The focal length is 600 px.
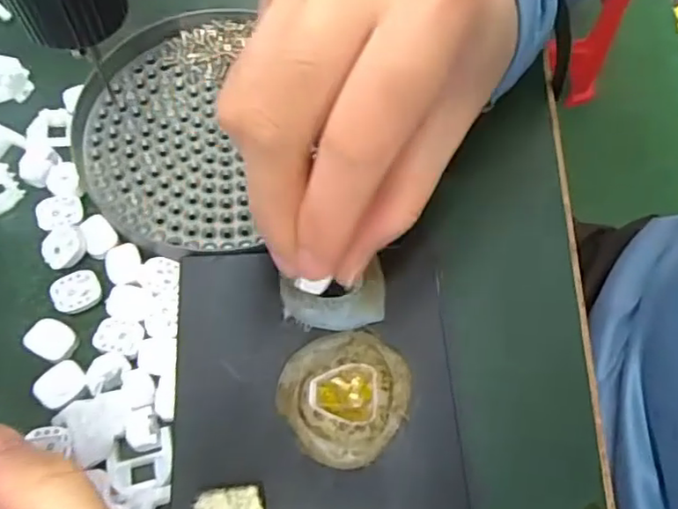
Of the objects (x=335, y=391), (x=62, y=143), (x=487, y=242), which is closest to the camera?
(x=335, y=391)

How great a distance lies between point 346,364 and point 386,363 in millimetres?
13

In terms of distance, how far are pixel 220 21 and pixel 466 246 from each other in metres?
0.156

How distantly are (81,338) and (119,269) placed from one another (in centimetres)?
2.8

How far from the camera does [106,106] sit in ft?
0.823

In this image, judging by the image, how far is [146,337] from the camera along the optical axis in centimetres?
21.5

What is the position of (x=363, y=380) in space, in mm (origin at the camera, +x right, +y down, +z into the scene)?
(8, 40, 190)

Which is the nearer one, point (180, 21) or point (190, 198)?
point (190, 198)

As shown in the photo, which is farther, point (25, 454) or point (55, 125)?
point (55, 125)

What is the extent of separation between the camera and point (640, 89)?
1.213 m

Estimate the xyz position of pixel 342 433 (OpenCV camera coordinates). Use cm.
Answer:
(0.1, 5.4, 18.0)

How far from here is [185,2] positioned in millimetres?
411

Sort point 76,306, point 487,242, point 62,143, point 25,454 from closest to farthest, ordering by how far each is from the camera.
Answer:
1. point 25,454
2. point 76,306
3. point 62,143
4. point 487,242

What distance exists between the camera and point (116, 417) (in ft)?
0.663

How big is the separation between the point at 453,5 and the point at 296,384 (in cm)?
12.0

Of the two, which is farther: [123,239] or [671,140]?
[671,140]

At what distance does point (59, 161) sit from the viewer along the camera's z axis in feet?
0.801

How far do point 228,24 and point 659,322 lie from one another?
25.8 centimetres

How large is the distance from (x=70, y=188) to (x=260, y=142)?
12.1cm

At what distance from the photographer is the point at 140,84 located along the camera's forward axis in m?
0.257

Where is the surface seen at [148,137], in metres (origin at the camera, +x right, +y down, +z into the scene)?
(-0.078, -0.048, 0.246)

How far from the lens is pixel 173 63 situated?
0.261m

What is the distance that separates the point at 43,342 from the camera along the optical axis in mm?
213
